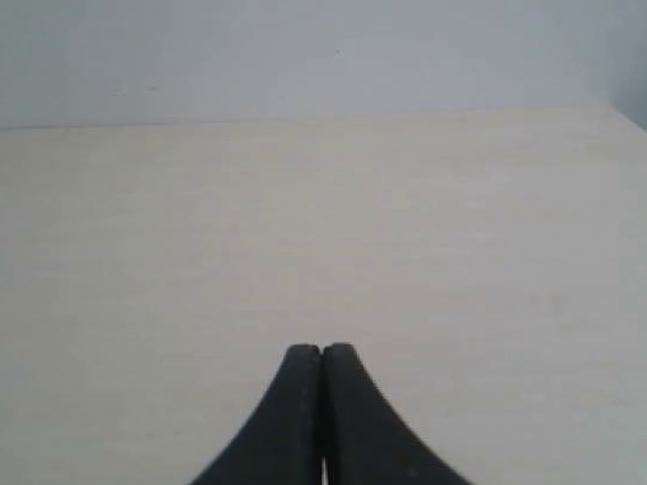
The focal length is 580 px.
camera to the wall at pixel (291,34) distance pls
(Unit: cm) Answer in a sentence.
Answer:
Looking through the camera, the wall at pixel (291,34) is about 62.0 centimetres away.
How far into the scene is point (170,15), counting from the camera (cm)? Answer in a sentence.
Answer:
From the viewpoint of this photo, point (170,15) is 59.7 centimetres away.
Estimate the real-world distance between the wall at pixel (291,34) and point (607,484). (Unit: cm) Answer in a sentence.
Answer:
The estimated distance from point (607,484) to the wall at pixel (291,34) is 50.0 centimetres.
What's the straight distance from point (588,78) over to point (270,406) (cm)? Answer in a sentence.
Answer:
Point (588,78) and point (270,406) sit about 70.4 centimetres from each other.
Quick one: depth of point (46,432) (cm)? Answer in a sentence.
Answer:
The distance between the camera and point (46,432) comes out to 32.9 centimetres.
